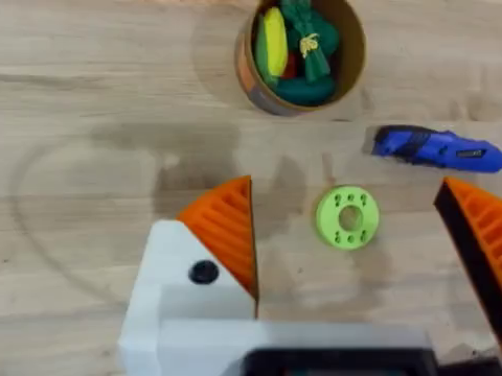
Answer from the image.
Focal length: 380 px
Operator: The disc at pixel (348, 217) width? In cm, please.
Robot: 9.6 centimeters wide.
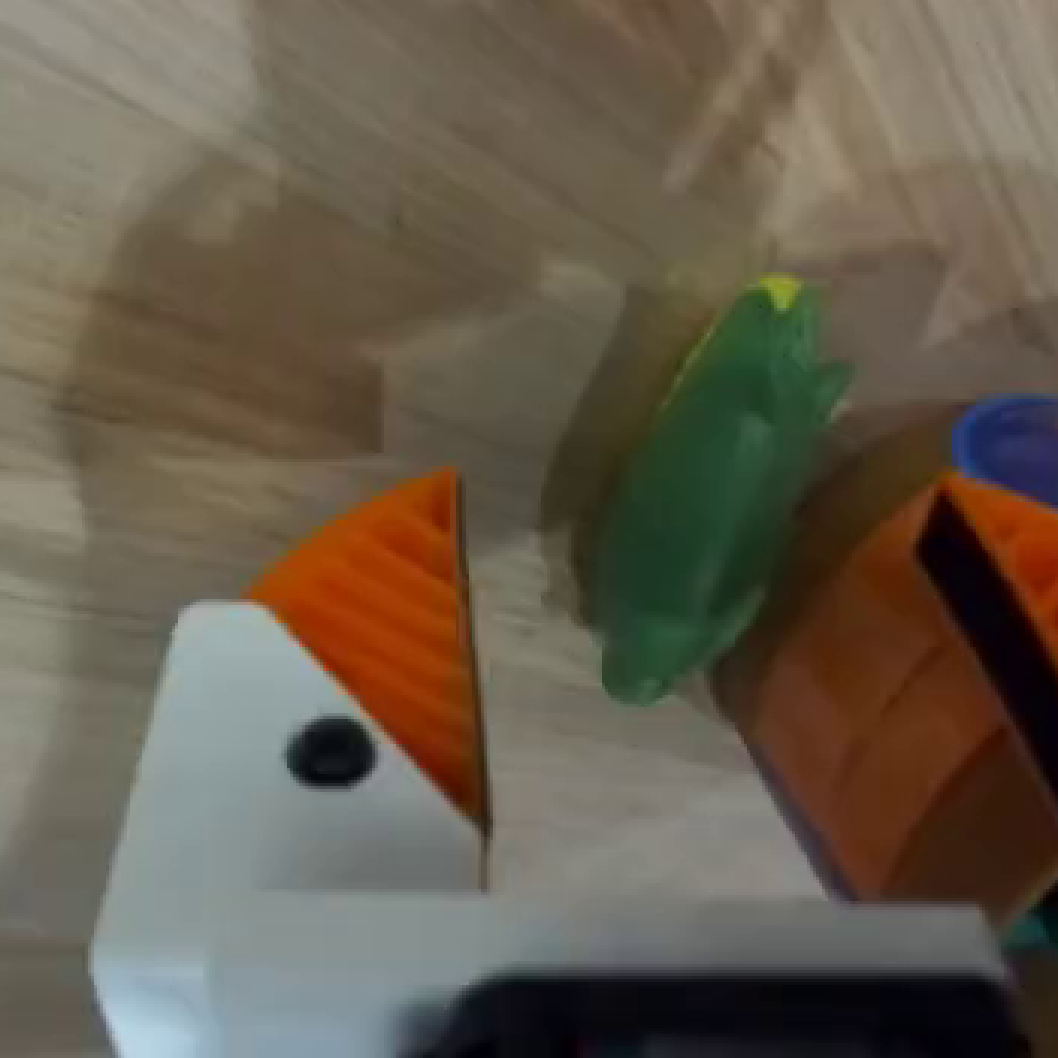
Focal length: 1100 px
Operator: The vegetable at pixel (705, 515) width? In cm, please.
Robot: 3.7 centimeters wide.
